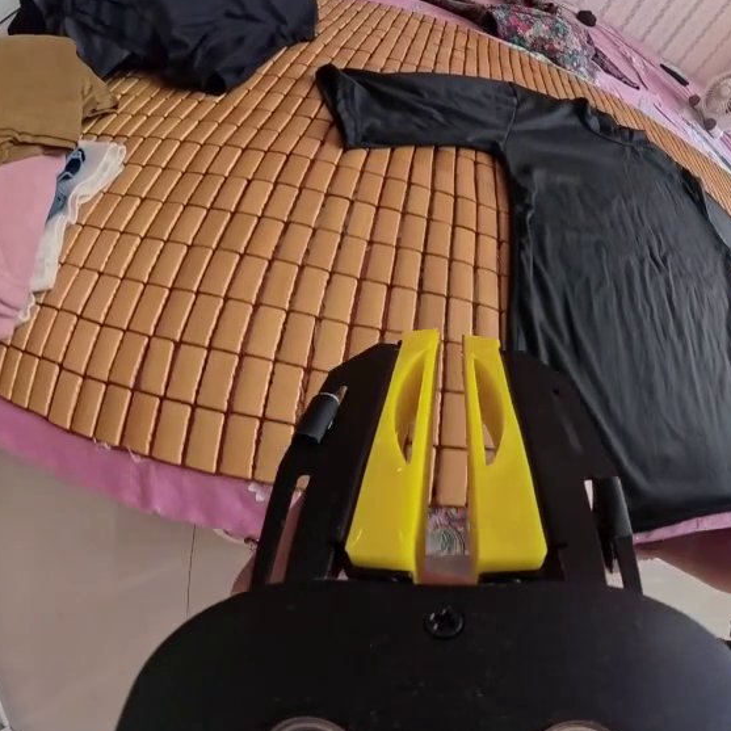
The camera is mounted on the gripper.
Give the depth of point [301, 205] relative to the camera. No need to be exact.
33 centimetres.
Hey, which is nearer the camera, point [184, 355] or point [543, 486]?
Point [543, 486].
Find the distance between point [555, 496] and the camera. No need to be exact.
7 centimetres.
Say the depth of point [239, 164]. No need to be exact.
34 centimetres.
